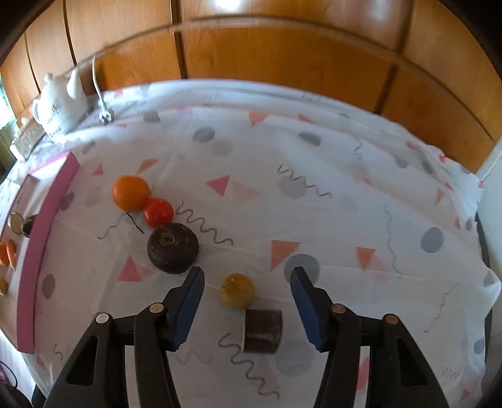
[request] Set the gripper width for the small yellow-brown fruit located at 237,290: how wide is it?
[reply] 2.6 centimeters
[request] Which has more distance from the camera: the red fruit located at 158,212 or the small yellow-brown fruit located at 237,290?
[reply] the red fruit
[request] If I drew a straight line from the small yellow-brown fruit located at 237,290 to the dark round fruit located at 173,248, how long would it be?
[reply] 5.8 centimeters
